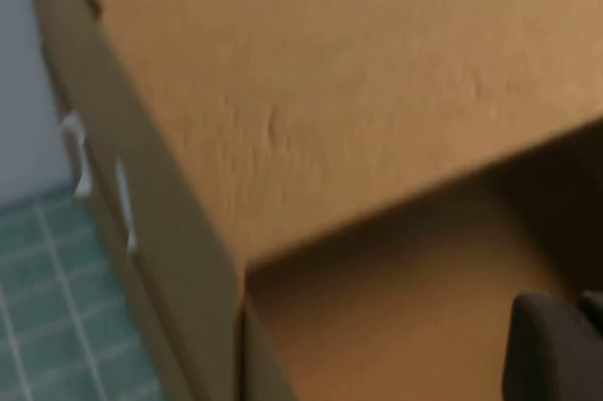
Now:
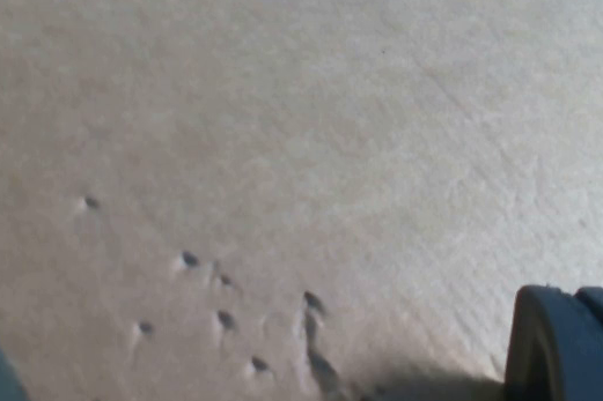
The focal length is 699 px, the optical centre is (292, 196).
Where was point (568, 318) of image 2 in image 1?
on the gripper
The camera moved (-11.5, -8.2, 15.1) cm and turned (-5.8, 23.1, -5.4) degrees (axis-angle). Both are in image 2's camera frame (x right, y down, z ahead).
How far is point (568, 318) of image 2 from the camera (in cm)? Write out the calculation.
Match in image 1: it moves with the camera, so can't triangulate
Depth by eye ~ 10.3 cm
